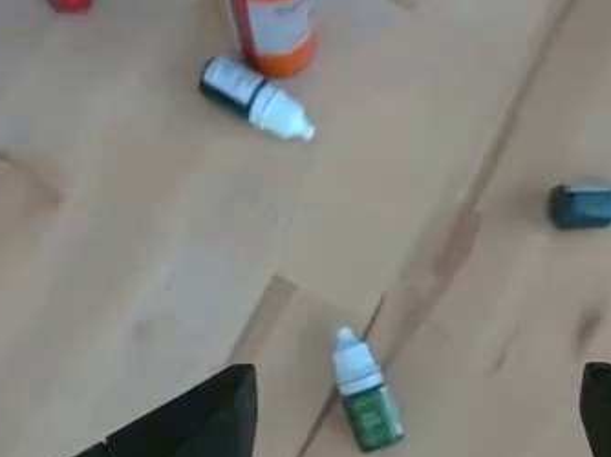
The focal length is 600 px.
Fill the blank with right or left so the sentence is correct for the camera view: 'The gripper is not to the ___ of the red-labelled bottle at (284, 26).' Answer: left
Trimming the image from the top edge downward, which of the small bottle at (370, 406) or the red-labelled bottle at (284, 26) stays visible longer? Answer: the small bottle
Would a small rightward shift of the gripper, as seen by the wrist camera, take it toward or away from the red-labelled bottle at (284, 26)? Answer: away from
